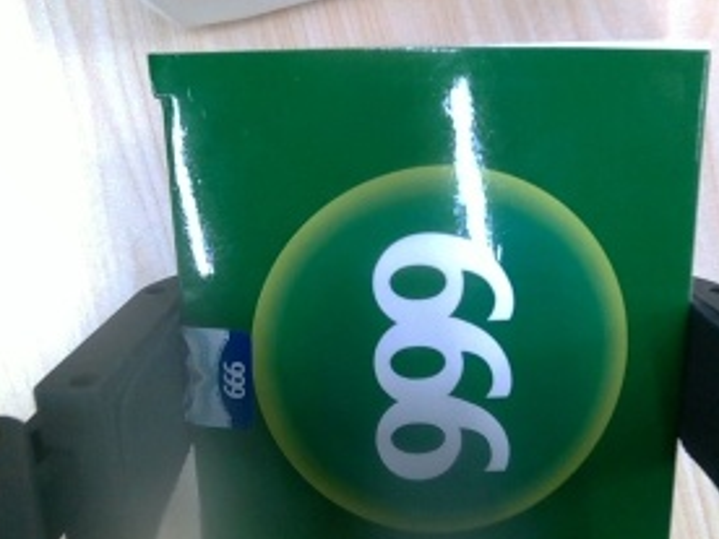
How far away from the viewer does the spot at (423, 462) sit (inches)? 3.2 inches
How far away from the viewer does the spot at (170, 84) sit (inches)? 3.0 inches
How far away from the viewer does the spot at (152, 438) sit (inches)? 3.0 inches
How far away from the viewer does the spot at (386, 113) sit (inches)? 2.9 inches
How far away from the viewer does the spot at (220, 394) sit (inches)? 3.3 inches
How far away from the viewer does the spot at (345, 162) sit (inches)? 3.0 inches
